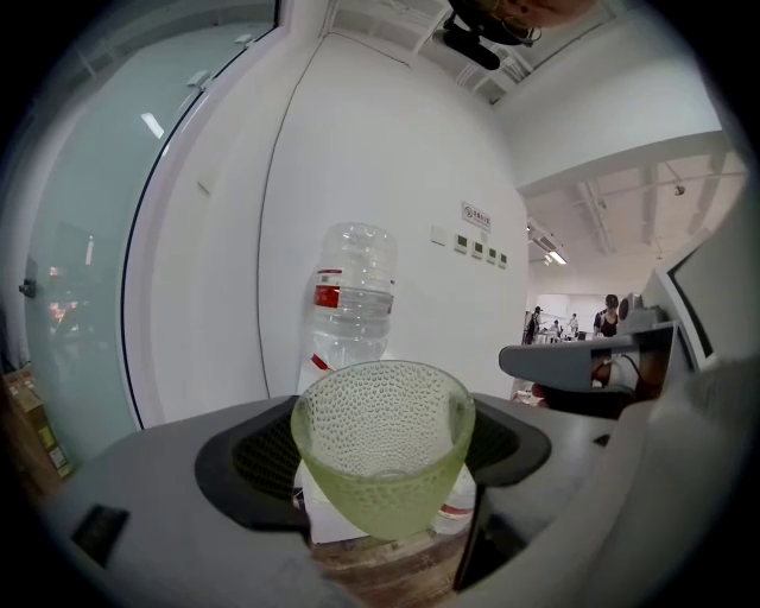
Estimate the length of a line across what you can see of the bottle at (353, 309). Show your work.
True span: about 22.5 cm
Edge pixels: (313, 303), (390, 315)
Span in pixels = sqrt((390 - 313)^2 + (315 - 303)^2) = 78 px
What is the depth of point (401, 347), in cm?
81.5
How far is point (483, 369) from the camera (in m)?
1.055
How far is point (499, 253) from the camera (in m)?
1.064
